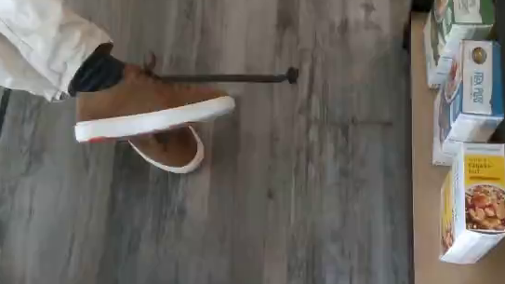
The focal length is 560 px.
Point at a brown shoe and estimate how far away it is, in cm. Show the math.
Location: (175, 151)
Opposite edges: (144, 158), (203, 146)
Apparent size = sqrt((203 - 144)^2 + (158 - 146)^2) = 60 px
Actual size: about 11.5 cm
Depth = focal length * actual size / apparent size = 560 * 11.5 / 60 = 107.3 cm
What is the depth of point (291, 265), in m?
1.05
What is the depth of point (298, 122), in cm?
113.8
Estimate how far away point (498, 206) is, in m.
0.79
